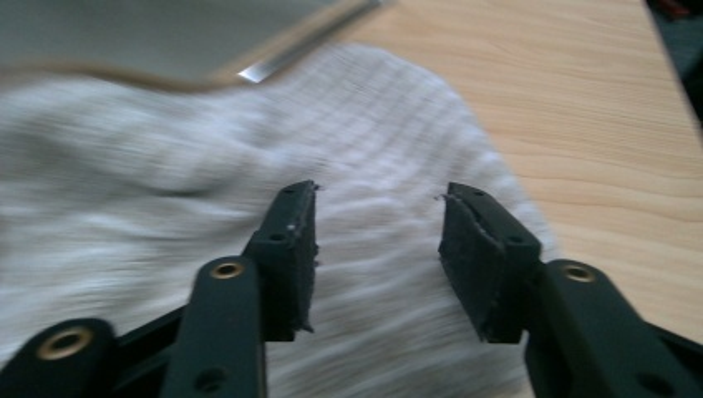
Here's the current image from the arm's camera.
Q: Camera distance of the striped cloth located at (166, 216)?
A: approx. 5.3 in
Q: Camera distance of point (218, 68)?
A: approx. 9.0 in
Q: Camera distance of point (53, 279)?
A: approx. 4.4 in
